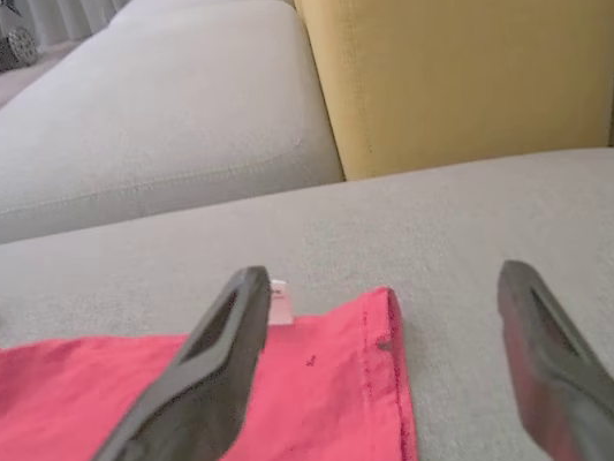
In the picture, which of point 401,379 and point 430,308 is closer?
point 401,379

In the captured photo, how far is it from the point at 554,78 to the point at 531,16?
73 mm

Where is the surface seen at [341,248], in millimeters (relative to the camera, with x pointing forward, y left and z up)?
(391, -24, -12)

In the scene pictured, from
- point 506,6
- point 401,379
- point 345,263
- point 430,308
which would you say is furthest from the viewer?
point 506,6

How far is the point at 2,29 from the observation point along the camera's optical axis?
319.5 centimetres

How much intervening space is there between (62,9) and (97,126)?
3274 mm

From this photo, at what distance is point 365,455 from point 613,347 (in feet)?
0.454

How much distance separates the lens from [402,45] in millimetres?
551

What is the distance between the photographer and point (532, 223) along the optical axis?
379mm

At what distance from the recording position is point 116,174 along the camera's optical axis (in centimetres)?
68.8

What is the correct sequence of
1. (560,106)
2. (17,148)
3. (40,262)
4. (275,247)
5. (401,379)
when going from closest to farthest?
(401,379)
(275,247)
(40,262)
(560,106)
(17,148)

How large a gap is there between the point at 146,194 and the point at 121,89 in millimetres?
295

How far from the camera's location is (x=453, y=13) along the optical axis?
533mm

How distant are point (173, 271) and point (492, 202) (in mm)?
236

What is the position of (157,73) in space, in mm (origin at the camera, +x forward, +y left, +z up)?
(947, 237, 251)

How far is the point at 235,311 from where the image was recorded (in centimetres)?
9.6

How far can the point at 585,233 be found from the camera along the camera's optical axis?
0.356 m

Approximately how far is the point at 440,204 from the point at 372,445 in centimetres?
22.8

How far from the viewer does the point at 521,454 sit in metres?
0.232

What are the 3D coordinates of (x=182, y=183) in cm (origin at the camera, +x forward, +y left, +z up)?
(67.3, 14.0, 5.3)

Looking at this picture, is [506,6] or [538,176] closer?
[538,176]

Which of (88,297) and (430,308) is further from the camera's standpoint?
(88,297)

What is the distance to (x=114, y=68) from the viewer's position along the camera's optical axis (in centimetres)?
102.5
